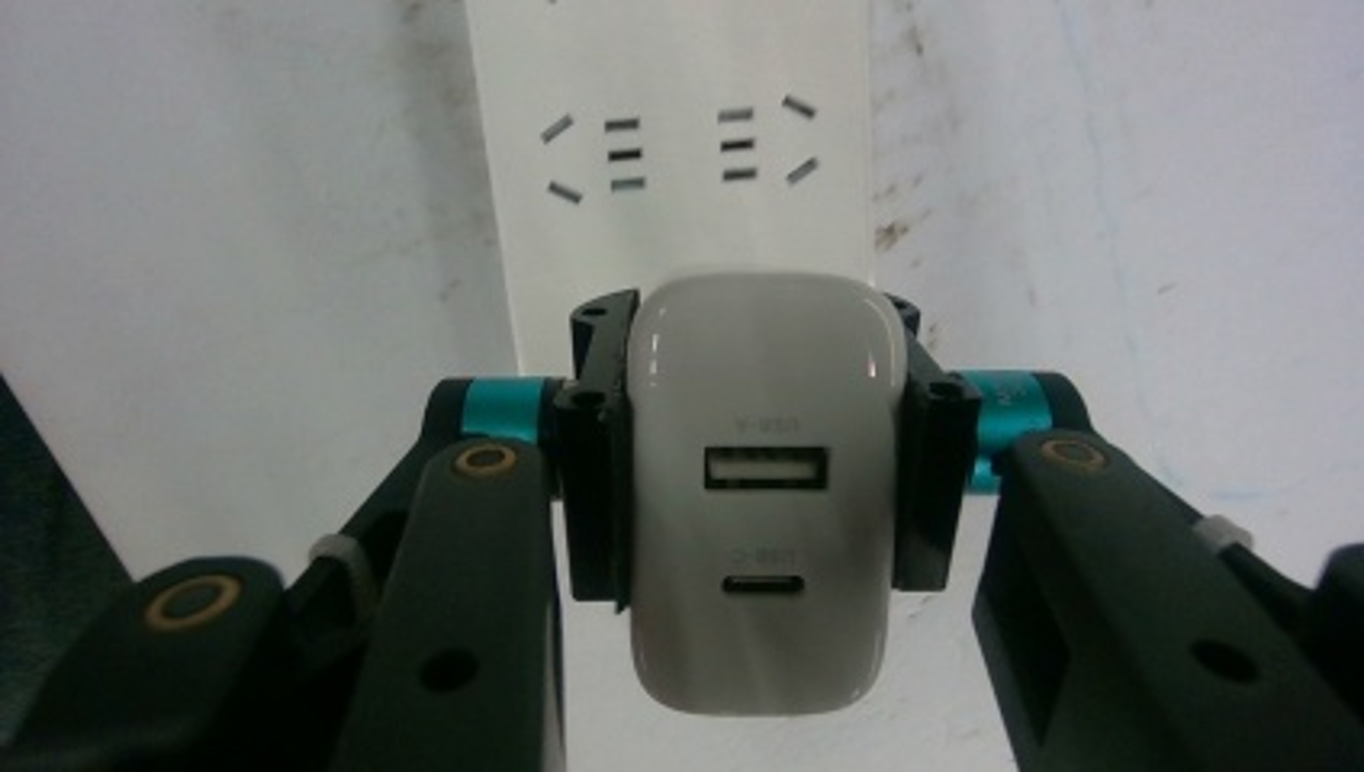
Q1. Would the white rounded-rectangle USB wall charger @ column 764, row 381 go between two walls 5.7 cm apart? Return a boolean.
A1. true

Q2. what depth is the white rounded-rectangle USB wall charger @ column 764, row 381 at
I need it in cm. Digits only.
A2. 8.9

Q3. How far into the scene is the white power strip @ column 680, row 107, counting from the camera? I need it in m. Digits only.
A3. 0.152

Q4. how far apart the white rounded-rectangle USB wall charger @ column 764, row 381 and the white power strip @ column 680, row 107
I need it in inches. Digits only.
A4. 3.5

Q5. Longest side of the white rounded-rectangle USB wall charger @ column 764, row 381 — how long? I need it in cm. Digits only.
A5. 6.0

